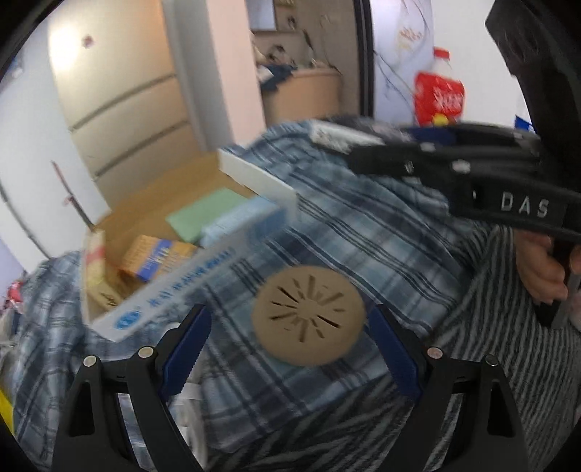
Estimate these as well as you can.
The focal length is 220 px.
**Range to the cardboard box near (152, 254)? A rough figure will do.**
approximately 0.20 m

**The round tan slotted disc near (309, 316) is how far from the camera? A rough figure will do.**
approximately 0.15 m

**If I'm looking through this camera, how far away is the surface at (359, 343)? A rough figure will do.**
approximately 0.15 m

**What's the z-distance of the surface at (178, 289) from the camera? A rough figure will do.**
approximately 0.18 m

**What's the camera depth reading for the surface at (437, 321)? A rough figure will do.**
approximately 0.14 m

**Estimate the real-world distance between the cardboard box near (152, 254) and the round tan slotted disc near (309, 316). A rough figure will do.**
approximately 0.17 m

